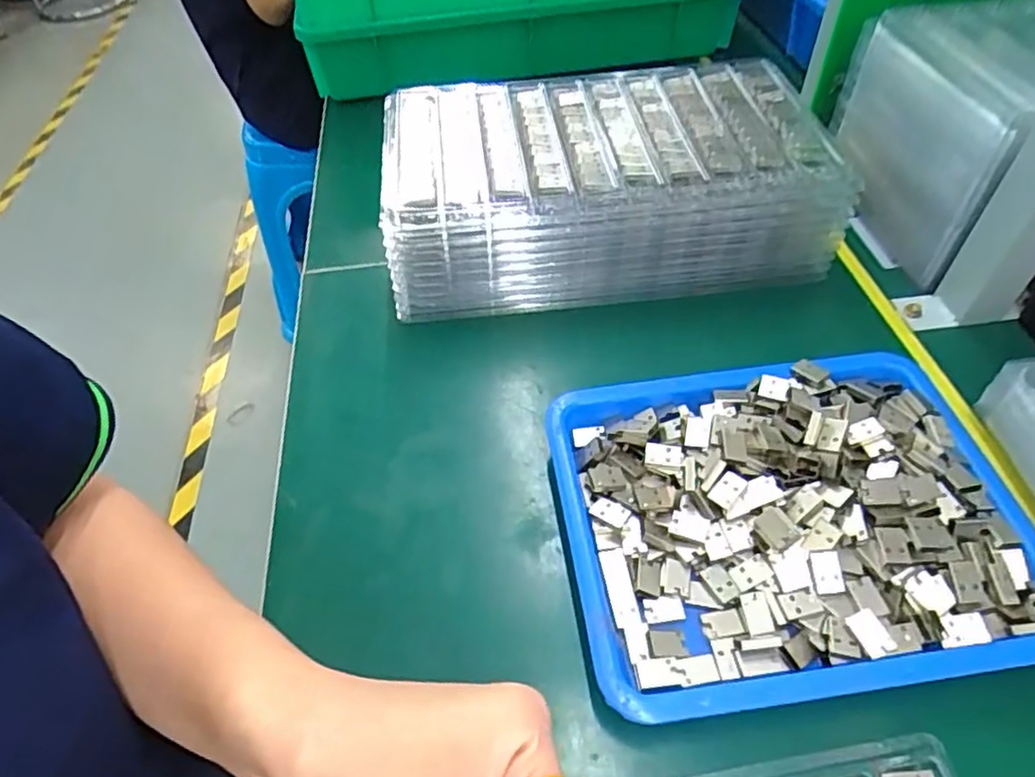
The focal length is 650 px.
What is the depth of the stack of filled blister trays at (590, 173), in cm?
47.9
